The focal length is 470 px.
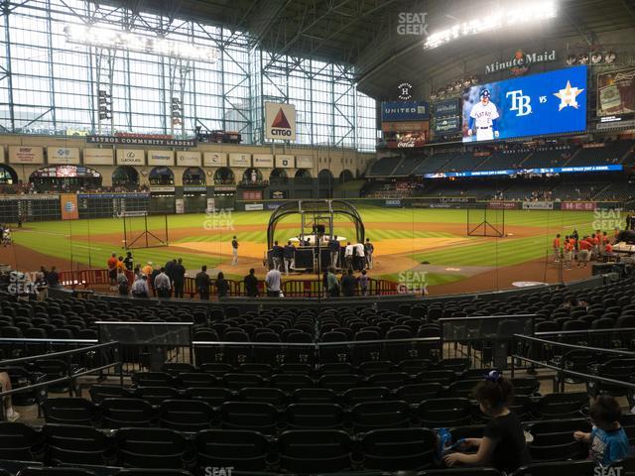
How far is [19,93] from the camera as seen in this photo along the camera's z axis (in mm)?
62188

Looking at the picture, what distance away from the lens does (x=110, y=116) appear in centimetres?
6375

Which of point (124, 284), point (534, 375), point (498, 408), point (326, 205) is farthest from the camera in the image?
point (326, 205)

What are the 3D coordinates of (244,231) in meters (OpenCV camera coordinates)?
(-7.12, -0.63, 46.09)

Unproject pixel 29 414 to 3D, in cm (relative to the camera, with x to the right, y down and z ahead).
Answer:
(-491, 300, 804)

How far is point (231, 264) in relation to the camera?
28203 millimetres

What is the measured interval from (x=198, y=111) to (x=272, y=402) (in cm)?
7686

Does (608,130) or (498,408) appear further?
(608,130)

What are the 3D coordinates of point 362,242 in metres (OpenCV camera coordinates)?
(2.53, 0.25, 26.42)

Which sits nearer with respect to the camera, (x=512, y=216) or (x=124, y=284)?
(x=124, y=284)

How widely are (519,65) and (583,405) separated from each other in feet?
240

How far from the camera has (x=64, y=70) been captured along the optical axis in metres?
64.6

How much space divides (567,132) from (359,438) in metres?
66.3

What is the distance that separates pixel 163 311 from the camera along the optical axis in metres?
14.4

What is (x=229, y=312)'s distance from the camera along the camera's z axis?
15.5m

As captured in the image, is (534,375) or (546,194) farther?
(546,194)

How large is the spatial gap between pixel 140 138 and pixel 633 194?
64459mm

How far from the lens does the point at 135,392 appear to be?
6.73 m

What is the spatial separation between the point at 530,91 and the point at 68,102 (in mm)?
63119

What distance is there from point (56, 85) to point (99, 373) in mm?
67119

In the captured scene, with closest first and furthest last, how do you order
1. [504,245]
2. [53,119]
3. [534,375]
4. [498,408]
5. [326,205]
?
[498,408]
[534,375]
[326,205]
[504,245]
[53,119]

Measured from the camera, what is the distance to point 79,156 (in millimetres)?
63125

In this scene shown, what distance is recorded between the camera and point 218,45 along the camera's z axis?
75812mm
